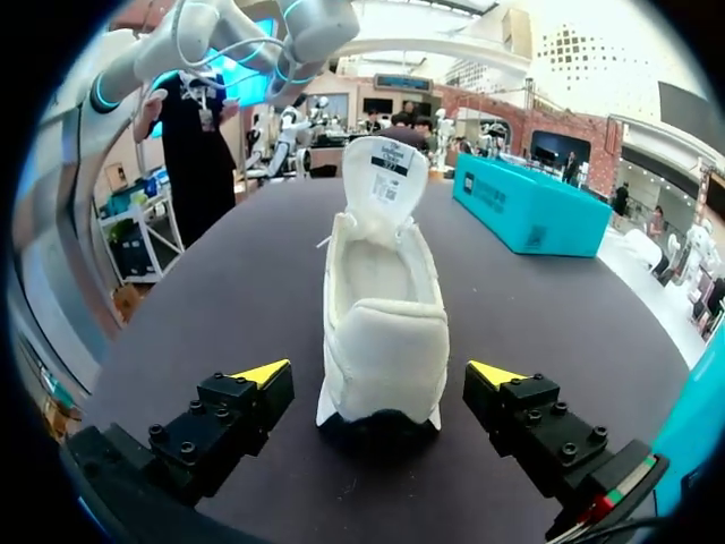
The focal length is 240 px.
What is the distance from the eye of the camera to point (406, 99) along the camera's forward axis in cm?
533.0

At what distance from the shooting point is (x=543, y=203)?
13.20 inches

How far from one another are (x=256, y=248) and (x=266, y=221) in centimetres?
13.2

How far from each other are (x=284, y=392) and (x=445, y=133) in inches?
198.43

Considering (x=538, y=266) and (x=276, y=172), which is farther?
(x=276, y=172)

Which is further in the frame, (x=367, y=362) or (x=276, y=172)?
(x=276, y=172)

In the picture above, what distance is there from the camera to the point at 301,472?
12.0 cm

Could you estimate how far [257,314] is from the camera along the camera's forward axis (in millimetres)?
246

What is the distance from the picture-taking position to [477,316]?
0.259 m

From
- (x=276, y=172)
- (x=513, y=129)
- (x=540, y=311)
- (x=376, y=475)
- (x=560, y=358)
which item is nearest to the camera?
(x=376, y=475)

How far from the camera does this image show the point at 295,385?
0.180 metres

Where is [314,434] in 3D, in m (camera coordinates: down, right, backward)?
(0.117, -0.049, -0.146)

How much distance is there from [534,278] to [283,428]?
393 millimetres

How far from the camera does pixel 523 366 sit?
0.651 feet

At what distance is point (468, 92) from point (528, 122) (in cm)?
184.0

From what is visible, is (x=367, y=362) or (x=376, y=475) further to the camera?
(x=376, y=475)

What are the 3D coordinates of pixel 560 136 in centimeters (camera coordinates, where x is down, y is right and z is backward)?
(-363.9, 463.6, -395.8)

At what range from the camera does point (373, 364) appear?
99mm

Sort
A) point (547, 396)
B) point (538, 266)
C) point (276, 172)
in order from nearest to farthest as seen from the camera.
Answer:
point (547, 396)
point (538, 266)
point (276, 172)

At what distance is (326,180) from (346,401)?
82.3 cm

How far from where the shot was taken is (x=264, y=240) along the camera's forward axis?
39.5cm

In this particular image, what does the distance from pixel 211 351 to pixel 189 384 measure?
0.045m

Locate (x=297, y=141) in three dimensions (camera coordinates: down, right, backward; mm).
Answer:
(-1758, -1048, -2562)
